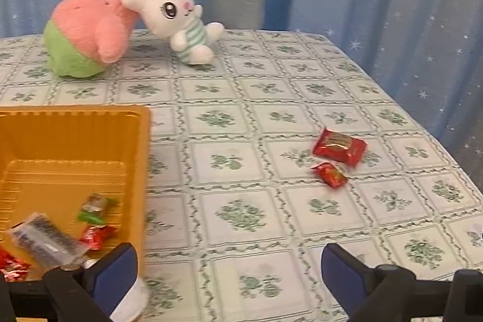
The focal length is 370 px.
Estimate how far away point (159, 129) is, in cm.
49.6
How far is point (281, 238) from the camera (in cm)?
38.0
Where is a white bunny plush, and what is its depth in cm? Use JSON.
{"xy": [167, 10], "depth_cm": 57.1}
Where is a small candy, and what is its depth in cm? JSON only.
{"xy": [327, 171], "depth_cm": 44.8}
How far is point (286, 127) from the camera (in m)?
0.531
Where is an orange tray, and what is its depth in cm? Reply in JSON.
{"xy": [24, 162], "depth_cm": 41.8}
